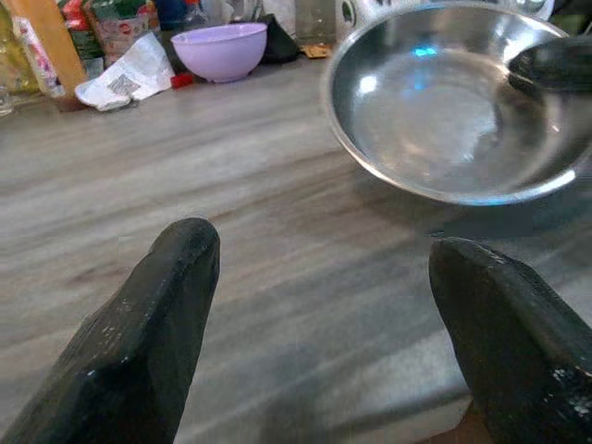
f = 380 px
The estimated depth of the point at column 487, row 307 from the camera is 7.5 cm.
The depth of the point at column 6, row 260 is 21.4 cm.
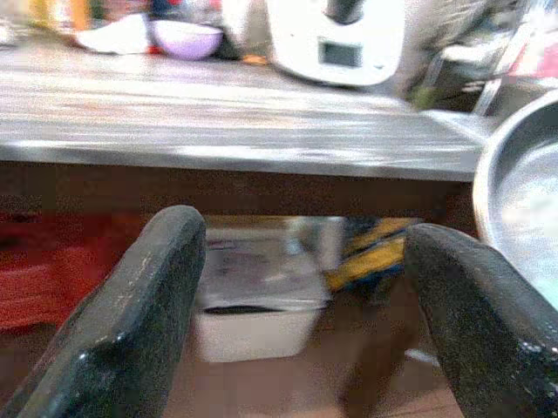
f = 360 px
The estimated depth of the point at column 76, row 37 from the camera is 69.0 cm.
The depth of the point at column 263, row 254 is 95.4 cm.
